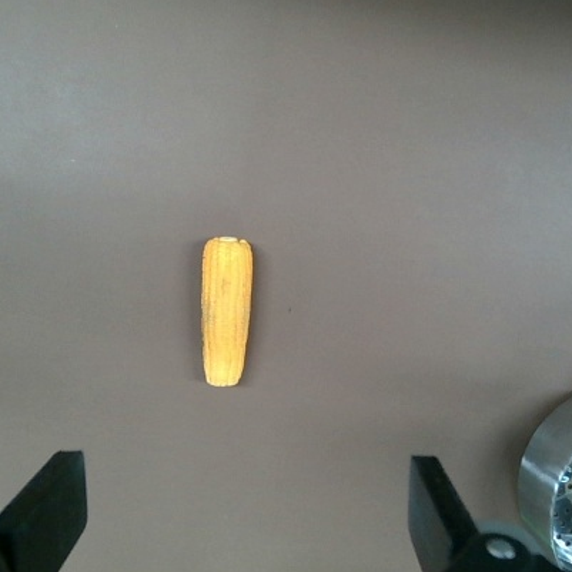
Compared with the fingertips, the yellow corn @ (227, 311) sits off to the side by 5 cm to the left.
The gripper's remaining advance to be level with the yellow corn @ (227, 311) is 39 cm.
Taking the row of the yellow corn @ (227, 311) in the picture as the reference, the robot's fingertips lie below it.
